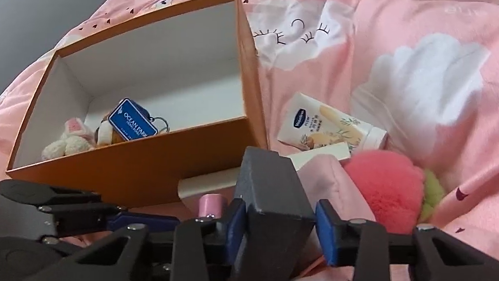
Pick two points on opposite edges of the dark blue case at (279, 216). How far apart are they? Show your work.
Actual size ≈ 2.8 cm
Edge pixels: (246, 215), (314, 218)
Apparent size = √((314 − 246)² + (218 − 215)²) = 68 px
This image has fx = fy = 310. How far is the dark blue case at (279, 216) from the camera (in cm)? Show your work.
Depth = focal length × actual size / apparent size = 310 × 2.8 / 68 = 12.8 cm
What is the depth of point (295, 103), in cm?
34.6
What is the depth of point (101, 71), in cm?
41.7
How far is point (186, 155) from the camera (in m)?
0.259
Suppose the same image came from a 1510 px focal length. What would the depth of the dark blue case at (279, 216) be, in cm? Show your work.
Depth = focal length × actual size / apparent size = 1510 × 2.8 / 68 = 62.2 cm
